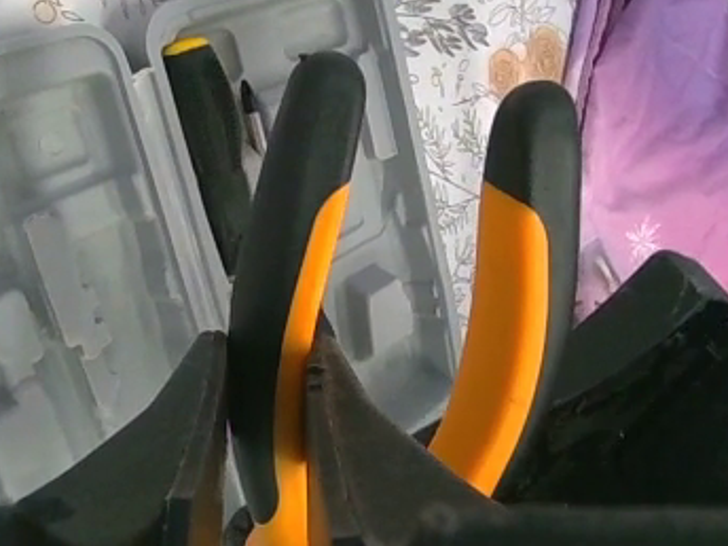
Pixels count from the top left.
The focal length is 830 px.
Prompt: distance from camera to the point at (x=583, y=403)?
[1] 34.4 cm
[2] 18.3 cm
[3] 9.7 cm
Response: 2

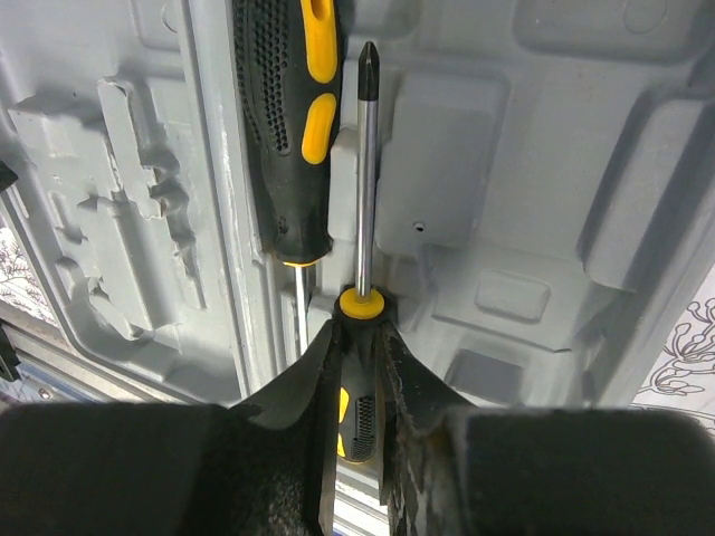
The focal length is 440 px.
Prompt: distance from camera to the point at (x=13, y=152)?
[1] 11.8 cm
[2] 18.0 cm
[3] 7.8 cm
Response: 2

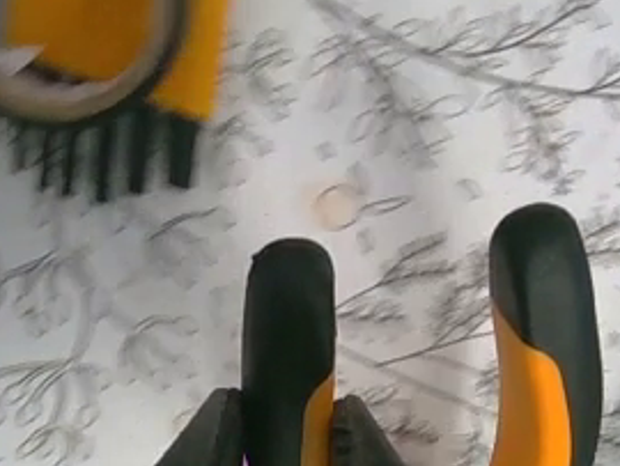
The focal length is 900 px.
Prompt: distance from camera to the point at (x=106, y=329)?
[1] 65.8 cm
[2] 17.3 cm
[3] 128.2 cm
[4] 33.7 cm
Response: 2

